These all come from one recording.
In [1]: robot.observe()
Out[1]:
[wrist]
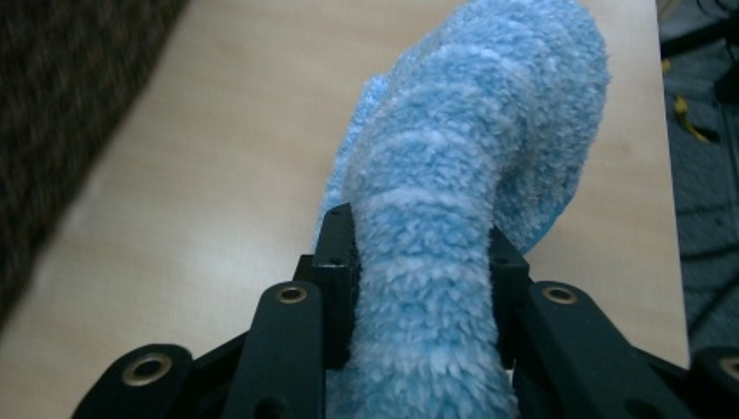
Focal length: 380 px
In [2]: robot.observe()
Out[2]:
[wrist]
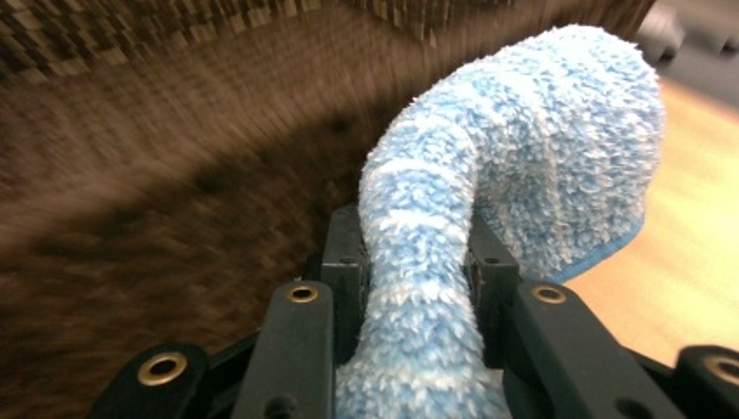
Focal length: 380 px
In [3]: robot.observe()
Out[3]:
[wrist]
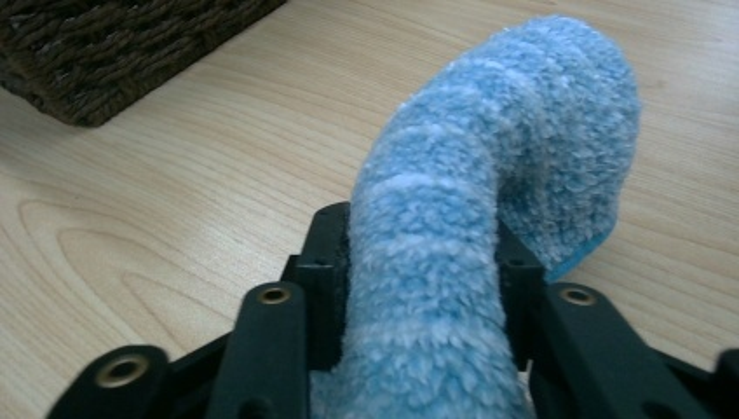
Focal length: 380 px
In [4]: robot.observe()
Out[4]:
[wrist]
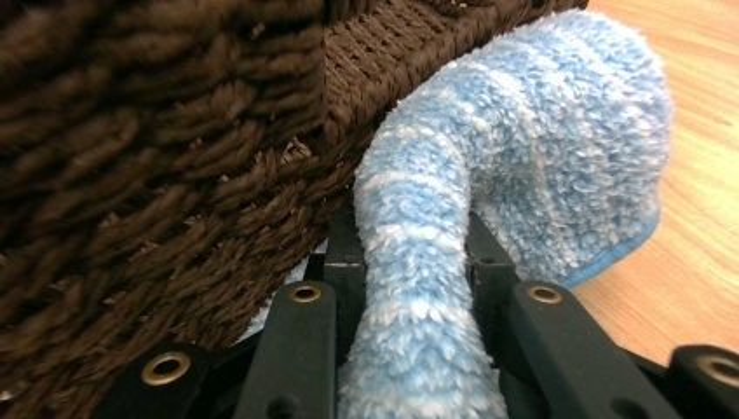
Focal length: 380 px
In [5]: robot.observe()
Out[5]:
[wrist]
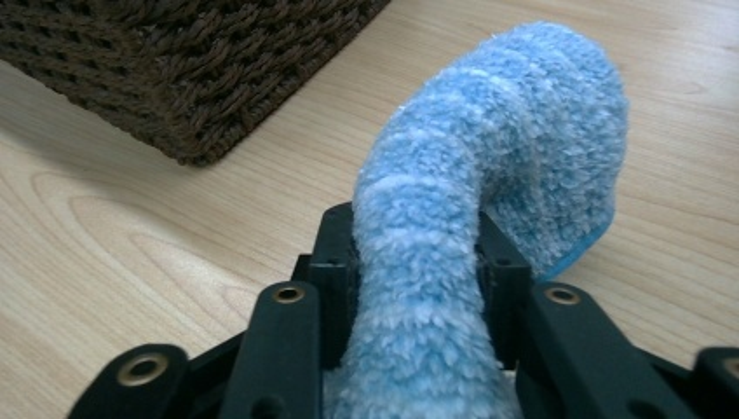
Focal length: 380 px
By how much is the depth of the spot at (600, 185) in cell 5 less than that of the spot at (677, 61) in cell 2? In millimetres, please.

1433 mm

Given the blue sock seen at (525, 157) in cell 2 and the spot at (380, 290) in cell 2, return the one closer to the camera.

The spot at (380, 290) in cell 2

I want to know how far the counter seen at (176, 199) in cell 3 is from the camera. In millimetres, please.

Approximately 166 mm

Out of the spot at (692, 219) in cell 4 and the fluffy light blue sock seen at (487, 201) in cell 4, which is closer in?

The fluffy light blue sock seen at (487, 201) in cell 4

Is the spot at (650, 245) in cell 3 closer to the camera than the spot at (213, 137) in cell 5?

Yes

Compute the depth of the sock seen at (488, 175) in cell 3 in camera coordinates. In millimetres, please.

Approximately 82 mm

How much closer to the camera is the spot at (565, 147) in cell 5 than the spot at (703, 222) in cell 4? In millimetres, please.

62 mm

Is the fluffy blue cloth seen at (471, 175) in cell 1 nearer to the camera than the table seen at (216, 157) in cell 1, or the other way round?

The fluffy blue cloth

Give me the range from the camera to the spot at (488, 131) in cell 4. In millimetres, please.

Approximately 91 mm

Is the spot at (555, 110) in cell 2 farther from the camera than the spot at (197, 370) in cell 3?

Yes

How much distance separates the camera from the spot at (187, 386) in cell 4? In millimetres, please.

Approximately 55 mm

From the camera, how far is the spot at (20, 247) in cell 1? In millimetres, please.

Approximately 162 mm

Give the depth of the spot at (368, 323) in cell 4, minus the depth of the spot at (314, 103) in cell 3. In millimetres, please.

-131 mm

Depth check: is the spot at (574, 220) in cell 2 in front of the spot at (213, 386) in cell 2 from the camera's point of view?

No

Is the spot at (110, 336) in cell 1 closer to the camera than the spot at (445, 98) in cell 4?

No

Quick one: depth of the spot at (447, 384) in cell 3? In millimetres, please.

Approximately 55 mm

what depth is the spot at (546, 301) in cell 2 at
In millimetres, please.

Approximately 68 mm

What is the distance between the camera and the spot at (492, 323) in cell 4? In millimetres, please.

Approximately 77 mm

